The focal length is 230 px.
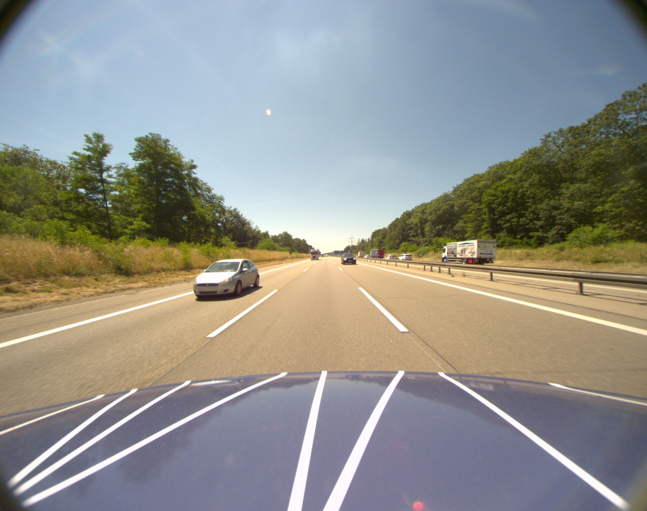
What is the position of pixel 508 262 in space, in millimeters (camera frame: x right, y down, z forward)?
(28464, 691, 35116)

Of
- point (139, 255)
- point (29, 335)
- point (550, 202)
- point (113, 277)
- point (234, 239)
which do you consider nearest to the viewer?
point (29, 335)

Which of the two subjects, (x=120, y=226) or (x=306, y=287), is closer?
(x=306, y=287)

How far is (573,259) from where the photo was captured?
2655 cm

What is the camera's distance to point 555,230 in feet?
133

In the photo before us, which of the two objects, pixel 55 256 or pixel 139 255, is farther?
pixel 139 255

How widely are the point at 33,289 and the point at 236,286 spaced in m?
8.42

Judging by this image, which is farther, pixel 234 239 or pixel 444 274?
pixel 234 239

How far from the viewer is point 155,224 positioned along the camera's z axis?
106 ft

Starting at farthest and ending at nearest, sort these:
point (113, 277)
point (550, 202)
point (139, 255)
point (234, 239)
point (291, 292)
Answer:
1. point (234, 239)
2. point (550, 202)
3. point (139, 255)
4. point (113, 277)
5. point (291, 292)

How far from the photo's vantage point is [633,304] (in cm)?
645

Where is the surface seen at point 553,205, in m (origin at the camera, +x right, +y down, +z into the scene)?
(41.44, -9.48, 41.23)

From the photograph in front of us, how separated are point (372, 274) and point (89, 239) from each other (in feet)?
60.1

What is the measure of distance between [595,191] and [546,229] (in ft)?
31.9

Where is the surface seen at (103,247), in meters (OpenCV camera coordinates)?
(-13.07, -0.63, 13.42)

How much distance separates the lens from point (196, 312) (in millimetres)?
7077

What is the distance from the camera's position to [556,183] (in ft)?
145

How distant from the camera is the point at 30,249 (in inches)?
408

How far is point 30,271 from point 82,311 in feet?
15.4

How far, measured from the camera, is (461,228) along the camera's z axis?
7372 cm

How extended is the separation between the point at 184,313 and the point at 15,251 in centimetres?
949

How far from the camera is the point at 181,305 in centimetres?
827

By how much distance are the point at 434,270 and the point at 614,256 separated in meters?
19.9
